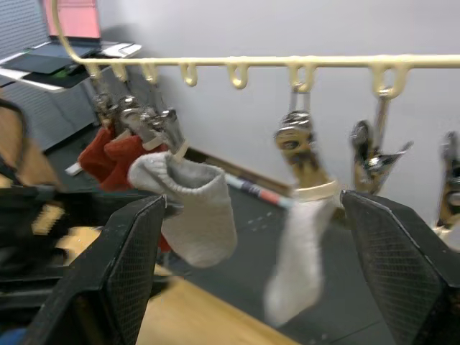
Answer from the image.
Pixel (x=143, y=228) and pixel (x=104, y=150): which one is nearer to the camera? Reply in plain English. Looks like pixel (x=143, y=228).
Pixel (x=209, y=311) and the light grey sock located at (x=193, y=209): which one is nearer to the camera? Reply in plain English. Looks like the light grey sock located at (x=193, y=209).
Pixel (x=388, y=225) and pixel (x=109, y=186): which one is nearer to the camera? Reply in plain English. Looks like pixel (x=388, y=225).
